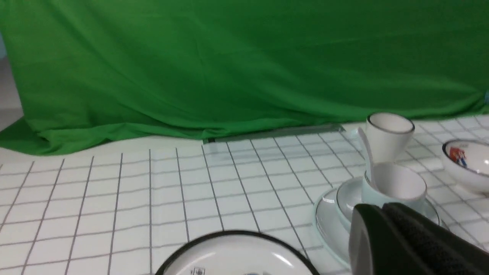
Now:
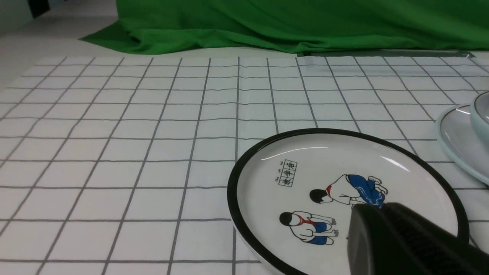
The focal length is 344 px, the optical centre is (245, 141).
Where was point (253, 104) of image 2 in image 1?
[165, 205]
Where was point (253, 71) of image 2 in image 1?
[164, 165]
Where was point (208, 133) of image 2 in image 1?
[124, 245]
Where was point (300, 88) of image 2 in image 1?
[207, 181]
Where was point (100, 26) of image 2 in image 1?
[4, 122]
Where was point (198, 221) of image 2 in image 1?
out of view
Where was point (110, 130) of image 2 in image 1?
[25, 255]
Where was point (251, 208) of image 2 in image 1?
out of view
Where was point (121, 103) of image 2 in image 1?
[34, 220]
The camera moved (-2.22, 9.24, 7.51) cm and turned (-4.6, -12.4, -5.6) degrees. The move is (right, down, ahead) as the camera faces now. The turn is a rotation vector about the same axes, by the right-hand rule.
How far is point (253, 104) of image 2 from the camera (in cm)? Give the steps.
Same point in image 1: (165, 205)
Lens distortion: small
With the camera's turn undone = (165, 205) rotated by (4.6, 12.4, 5.6) degrees = (237, 171)
Parallax in y = 171 - 104 = 67 px
Pixels from centre = 171 - 141 = 30 px
Depth = (focal length * move down - pixels from centre * move ahead) / parallax = (344 * 9.24 - 30 * 7.51) / 67 = (3178.56 - 225.3) / 67 = 2953.26 / 67 = 44.1 cm
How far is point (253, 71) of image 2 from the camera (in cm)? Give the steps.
Same point in image 1: (164, 165)
Lens distortion: small
With the camera's turn undone = (164, 165) rotated by (4.6, 12.4, 5.6) degrees = (239, 133)
Parallax in y = 133 - 71 = 62 px
Pixels from centre = 133 - 141 = -8 px
Depth = (focal length * move down - pixels from centre * move ahead) / parallax = (344 * 9.24 - (-8) * 7.51) / 62 = (3178.56 - (-60.08)) / 62 = 3238.64 / 62 = 52.2 cm
